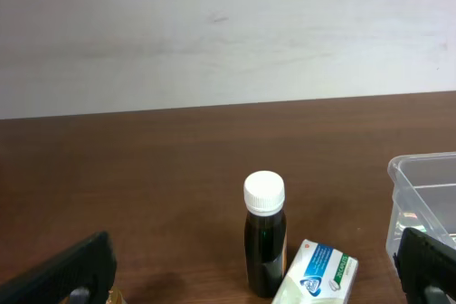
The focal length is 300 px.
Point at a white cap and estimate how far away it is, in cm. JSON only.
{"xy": [264, 193], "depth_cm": 20.7}
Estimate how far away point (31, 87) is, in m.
0.60
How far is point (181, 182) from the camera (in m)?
0.41
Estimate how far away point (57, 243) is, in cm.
31.9
